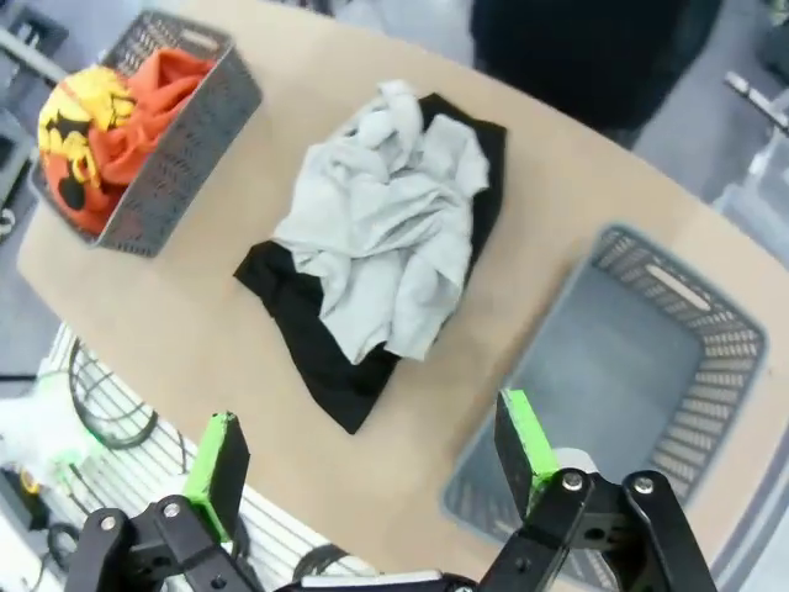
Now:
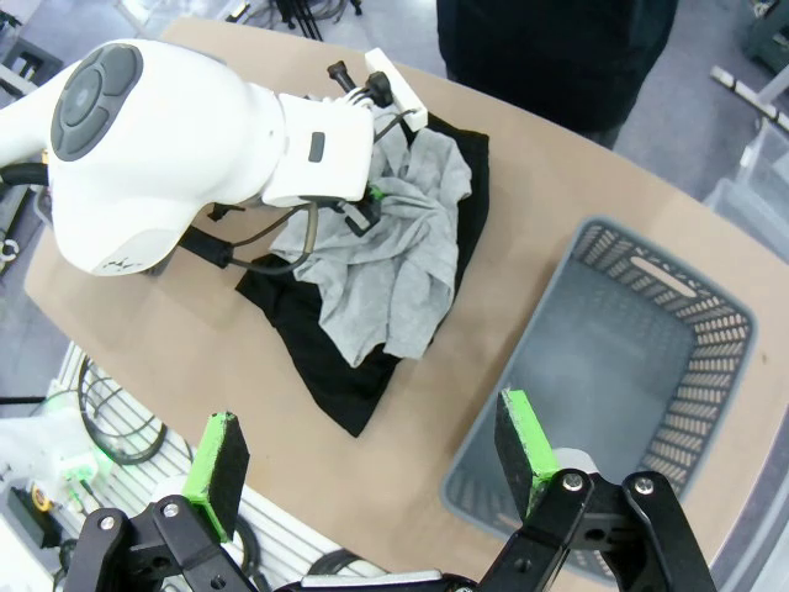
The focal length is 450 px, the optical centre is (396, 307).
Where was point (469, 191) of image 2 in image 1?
[484, 186]
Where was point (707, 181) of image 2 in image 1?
[714, 186]
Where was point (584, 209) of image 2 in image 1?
[600, 211]
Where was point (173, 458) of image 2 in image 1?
[163, 444]
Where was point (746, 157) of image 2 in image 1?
[755, 164]
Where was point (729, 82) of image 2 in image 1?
[743, 88]
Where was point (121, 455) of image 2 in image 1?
[111, 440]
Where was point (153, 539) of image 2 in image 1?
on the gripper
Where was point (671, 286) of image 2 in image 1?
[684, 297]
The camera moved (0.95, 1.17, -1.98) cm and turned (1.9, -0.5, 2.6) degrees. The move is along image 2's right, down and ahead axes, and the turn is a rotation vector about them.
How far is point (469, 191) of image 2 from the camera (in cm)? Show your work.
In image 1: (484, 186)
Lens distortion: small
Without the rotation = (484, 186) rotated by (-1.9, 0.5, -2.6) degrees = (482, 198)
Shift in x = 482 - 469 = 13 px
Pixels from centre = 482 - 396 = 86 px
Depth = (focal length · move right - pixels from centre · move ahead) / shift = (450 · 0.95 - 86 · (-1.98)) / 13 = (427.5 - (-170.28)) / 13 = 597.78 / 13 = 46.0 cm
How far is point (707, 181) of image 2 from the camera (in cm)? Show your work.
In image 1: (714, 186)
Lens distortion: too large to triangulate
Depth ≈ 129.7 cm
